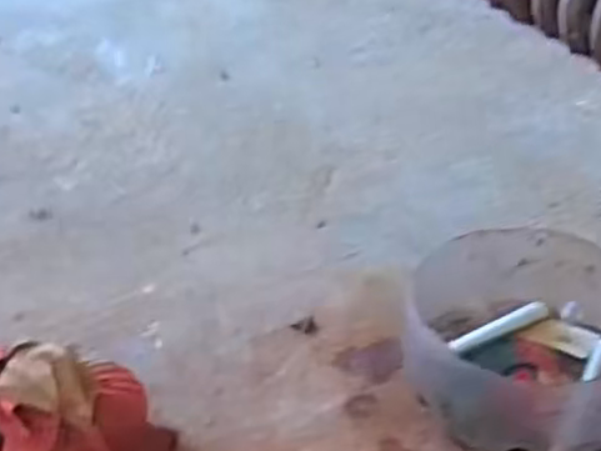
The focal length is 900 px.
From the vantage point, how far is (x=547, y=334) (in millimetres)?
931

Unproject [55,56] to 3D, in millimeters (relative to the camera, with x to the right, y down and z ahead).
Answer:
(-396, -275, 1518)

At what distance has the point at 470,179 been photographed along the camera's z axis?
48.62 inches

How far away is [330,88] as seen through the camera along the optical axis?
1461 mm

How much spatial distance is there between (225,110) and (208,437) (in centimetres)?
64.9

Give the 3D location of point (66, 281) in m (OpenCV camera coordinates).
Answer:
(-0.264, 0.064, 1.052)

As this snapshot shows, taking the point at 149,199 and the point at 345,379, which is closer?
the point at 345,379

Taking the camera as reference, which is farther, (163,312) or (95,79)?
(95,79)

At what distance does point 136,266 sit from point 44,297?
110 mm

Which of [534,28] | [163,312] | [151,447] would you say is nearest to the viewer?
[151,447]

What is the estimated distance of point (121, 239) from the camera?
1121mm

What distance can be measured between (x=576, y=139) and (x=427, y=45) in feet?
1.218

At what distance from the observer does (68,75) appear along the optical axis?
1.462 meters

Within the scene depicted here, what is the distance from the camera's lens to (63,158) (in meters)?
1.262

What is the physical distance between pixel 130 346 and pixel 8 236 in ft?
0.839

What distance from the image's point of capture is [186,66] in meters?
1.514

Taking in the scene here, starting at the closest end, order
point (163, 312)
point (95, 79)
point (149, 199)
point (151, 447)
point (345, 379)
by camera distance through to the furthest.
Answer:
1. point (151, 447)
2. point (345, 379)
3. point (163, 312)
4. point (149, 199)
5. point (95, 79)

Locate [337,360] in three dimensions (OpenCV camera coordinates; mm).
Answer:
(40, 141, 938)

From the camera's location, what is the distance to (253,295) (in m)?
1.033

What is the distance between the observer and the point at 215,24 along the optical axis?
5.496ft

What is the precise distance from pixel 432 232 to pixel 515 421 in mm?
368

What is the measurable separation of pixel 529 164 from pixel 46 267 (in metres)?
0.670

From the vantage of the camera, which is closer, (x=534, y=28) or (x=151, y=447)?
(x=151, y=447)
